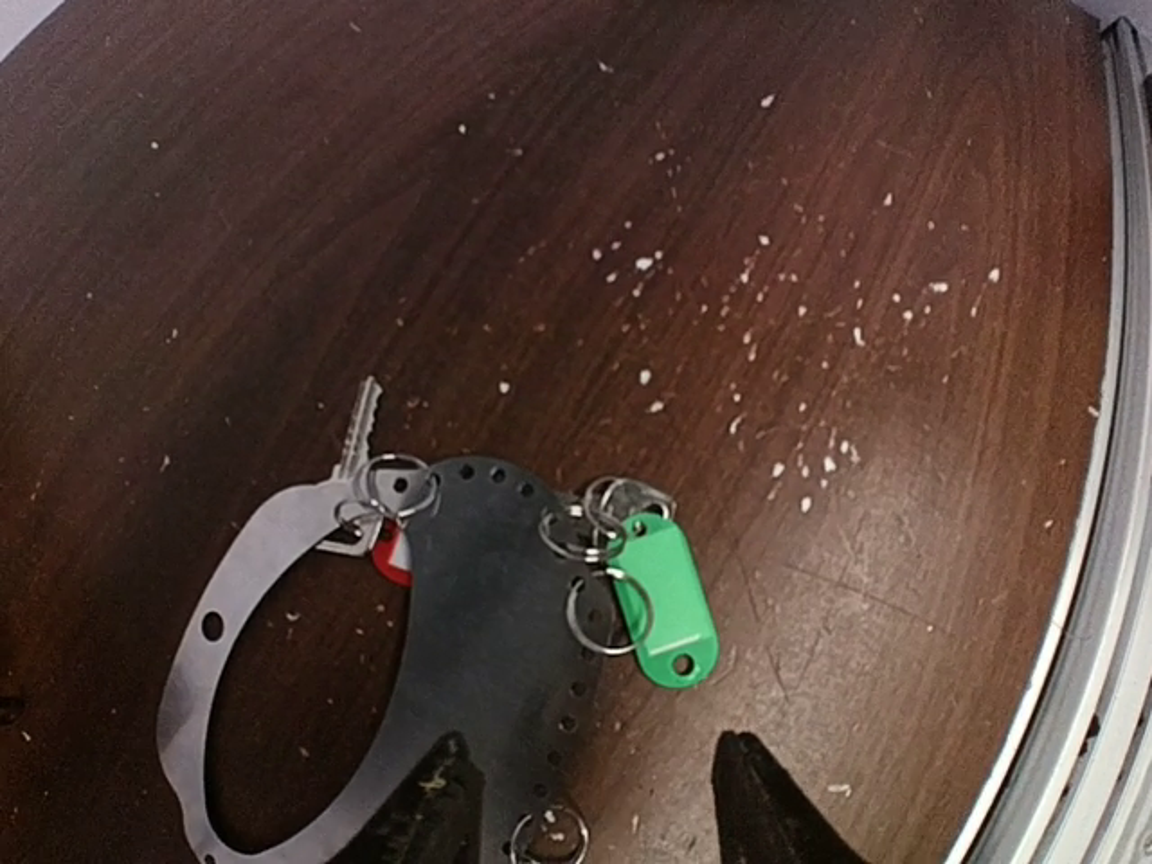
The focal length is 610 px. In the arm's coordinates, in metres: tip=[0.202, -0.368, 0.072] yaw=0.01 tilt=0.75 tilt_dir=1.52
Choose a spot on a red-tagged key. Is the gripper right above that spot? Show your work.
Red-tagged key: pixel (389, 553)
Where the gripper would land: (590, 715)
Gap right in the picture ≈ -0.056 m
Gap up in the picture ≈ 0.044 m
Picture right, in the arm's axes = (cos(yaw), sin(yaw)) = (cos(0.01), sin(0.01)) = (1.000, 0.010)
Picture up, in the arm's axes = (-sin(yaw), cos(yaw)) = (-0.010, 1.000)
Move = gap right × picture right + gap up × picture up = -0.056 × (1.000, 0.010) + 0.044 × (-0.010, 1.000) = (-0.056, 0.043) m
New position = tip + move = (0.202, -0.368) + (-0.056, 0.043) = (0.146, -0.325) m
Distance to move = √((-0.056)² + 0.043²) = 0.071 m
Lined up (within 0.02 m)? 0.071 ≥ 0.02, so no
